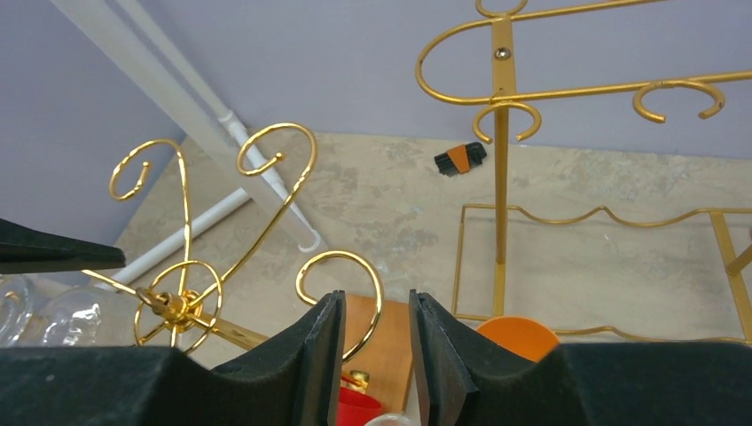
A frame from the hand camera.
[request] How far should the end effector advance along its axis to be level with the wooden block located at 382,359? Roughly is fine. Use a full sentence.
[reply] In the pointing direction, the distance still to close between the jaws and the wooden block located at 382,359 is 4 inches.
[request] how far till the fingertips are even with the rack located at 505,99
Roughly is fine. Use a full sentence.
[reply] The along-axis distance from the fingertips to the rack located at 505,99 works out to 4 inches.
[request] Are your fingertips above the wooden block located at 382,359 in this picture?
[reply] Yes.
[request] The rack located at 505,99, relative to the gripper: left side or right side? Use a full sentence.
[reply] Relative to the end effector, the rack located at 505,99 falls on the right.
